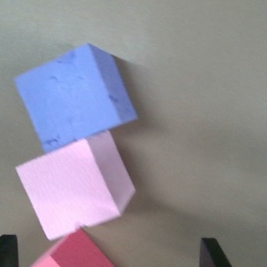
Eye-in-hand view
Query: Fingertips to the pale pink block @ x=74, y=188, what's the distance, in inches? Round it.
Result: approximately 3 inches
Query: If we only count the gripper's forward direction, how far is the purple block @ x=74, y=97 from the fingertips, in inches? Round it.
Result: approximately 2 inches
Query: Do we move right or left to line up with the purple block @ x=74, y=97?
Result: left
